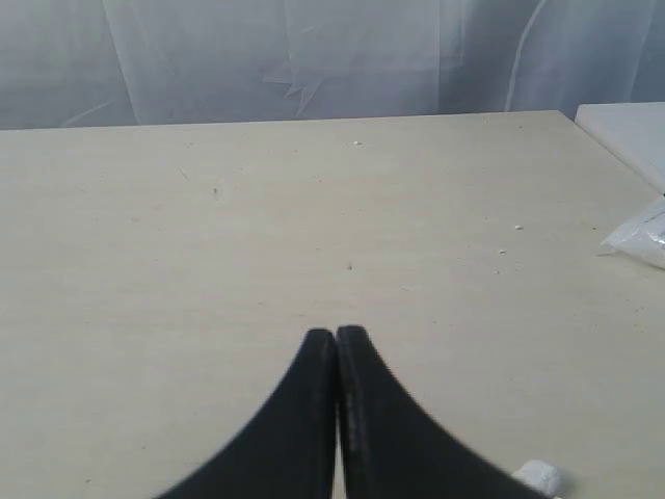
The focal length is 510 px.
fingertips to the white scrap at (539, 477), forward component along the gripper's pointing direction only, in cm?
10.0
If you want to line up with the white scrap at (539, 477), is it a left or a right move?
right
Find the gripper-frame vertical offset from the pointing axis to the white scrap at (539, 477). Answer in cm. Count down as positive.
13.6
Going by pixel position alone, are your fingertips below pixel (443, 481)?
no
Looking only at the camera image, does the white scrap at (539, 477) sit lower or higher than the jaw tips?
lower
